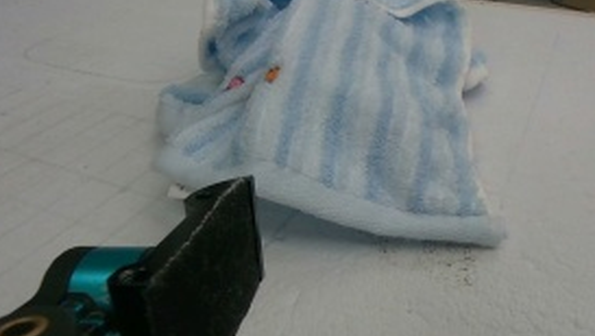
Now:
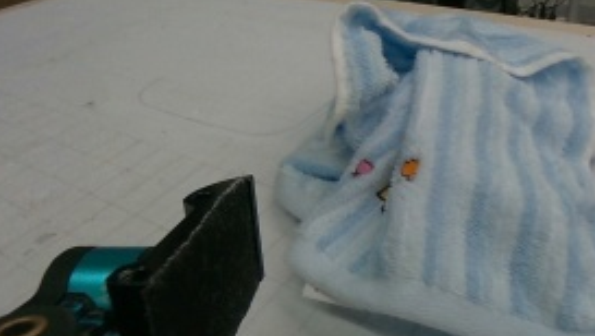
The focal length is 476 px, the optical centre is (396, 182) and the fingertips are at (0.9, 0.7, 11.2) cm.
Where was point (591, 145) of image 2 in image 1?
[462, 75]
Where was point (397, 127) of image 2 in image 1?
[268, 46]
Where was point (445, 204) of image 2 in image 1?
[304, 103]
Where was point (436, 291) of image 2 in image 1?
[288, 172]
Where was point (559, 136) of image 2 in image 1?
[431, 66]
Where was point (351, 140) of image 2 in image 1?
[225, 61]
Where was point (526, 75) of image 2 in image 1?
[405, 16]
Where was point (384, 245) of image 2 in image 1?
[241, 135]
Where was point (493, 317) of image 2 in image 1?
[346, 199]
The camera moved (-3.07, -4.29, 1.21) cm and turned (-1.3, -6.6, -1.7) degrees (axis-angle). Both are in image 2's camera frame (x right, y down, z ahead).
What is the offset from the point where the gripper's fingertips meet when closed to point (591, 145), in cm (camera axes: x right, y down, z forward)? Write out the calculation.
Same point in image 1: (462, 75)
Lens distortion: small
Corrected for the turn = (462, 75) rotated by (1.3, 6.6, 1.7) degrees = (523, 64)
Shift in y = 64 - 145 = -81 px
Pixels from centre = 64 - 182 = -118 px
Depth = (focal length * move down - pixels from centre * move ahead) / shift = (476 * (-4.29) - (-118) * 1.21) / (-81) = (-2042.04 - (-142.78)) / (-81) = -1899.26 / (-81) = 23.4 cm
Right of the camera = (x - centre x) * depth / focal length = (591 - 396) * 23.4 / 476 = 9.6 cm
Down from the camera = (y - centre y) * depth / focal length = (145 - 182) * 23.4 / 476 = -1.8 cm
Offset = (right, down, depth) - fingertips = (9.6, -1.8, 23.4) - (0.9, 0.7, 11.2) = (8.7, -2.5, 12.2) cm
Would the fingertips close on that exact spot? no
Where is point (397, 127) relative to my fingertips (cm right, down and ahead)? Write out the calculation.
Same point in image 1: (268, 46)
Lens distortion: small
Corrected for the turn = (268, 46) rotated by (1.3, 6.6, 1.7) degrees = (329, 35)
Shift in y = 35 - 127 = -92 px
Pixels from centre = 35 - 182 = -147 px
Depth = (focal length * move down - pixels from centre * move ahead) / shift = (476 * (-4.29) - (-147) * 1.21) / (-92) = (-2042.04 - (-177.87)) / (-92) = -1864.17 / (-92) = 20.3 cm
Right of the camera = (x - centre x) * depth / focal length = (397 - 396) * 20.3 / 476 = 0.0 cm
Down from the camera = (y - centre y) * depth / focal length = (127 - 182) * 20.3 / 476 = -2.3 cm
Offset = (right, down, depth) - fingertips = (0.0, -2.3, 20.3) - (0.9, 0.7, 11.2) = (-0.9, -3.0, 9.1) cm
Would the fingertips close on that exact spot? no
